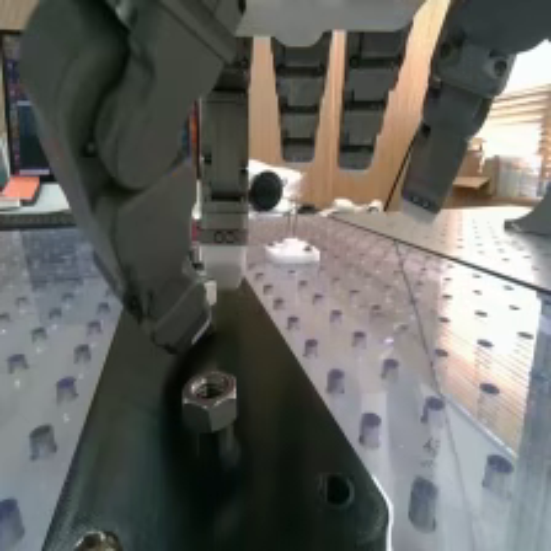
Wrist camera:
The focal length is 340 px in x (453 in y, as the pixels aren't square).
(1) If a finger tracing straight across the picture must touch the monitor seen at (25, 153) before the larger nut seen at (210, 399), does it start from the right or left?
[A] right [B] left
Solution: B
(2) Supposing the image were spun a quarter turn four times, would the larger nut seen at (210, 399) lie to the right or left of the monitor seen at (25, 153)?
[A] left [B] right
Solution: B
